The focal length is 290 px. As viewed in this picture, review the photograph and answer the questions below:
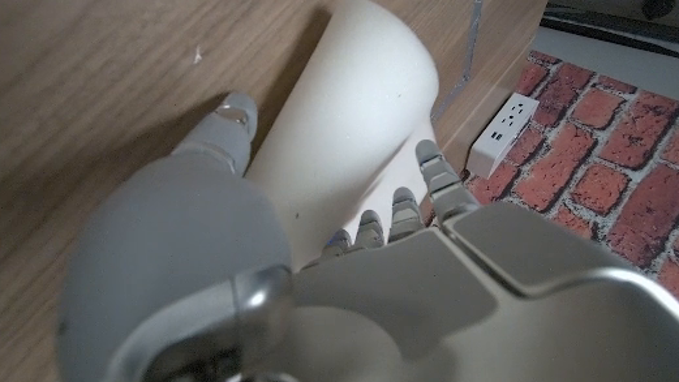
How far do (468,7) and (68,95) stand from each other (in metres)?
0.309

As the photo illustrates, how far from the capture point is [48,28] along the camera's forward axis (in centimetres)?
7.8

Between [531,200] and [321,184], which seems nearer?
[321,184]

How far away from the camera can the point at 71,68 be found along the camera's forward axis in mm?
86

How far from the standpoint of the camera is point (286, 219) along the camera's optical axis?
131 millimetres

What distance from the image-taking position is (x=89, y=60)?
0.291 feet

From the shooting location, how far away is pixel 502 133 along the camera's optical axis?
1.784ft

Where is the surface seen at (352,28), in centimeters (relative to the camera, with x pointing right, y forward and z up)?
(0.5, 12.1, 6.3)

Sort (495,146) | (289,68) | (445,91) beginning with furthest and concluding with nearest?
(495,146), (445,91), (289,68)

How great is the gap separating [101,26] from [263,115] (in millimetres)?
80

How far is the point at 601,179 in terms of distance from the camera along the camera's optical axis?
0.564 m

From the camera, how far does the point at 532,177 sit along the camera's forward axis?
0.588 meters

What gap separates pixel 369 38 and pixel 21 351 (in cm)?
19.8

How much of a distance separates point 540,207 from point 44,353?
65.8 centimetres

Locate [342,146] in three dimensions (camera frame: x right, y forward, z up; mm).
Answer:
(1, 125, 18)

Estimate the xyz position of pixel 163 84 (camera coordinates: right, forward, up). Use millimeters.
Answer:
(-72, 110, 40)

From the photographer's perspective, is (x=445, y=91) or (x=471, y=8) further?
(x=445, y=91)

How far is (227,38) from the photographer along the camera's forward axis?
12.1cm

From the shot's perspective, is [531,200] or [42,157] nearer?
[42,157]

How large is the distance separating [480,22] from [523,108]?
0.997 ft

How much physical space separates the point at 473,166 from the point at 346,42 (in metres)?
0.519

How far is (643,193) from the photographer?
54.1cm

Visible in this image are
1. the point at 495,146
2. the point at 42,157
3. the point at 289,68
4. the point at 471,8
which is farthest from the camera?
the point at 495,146
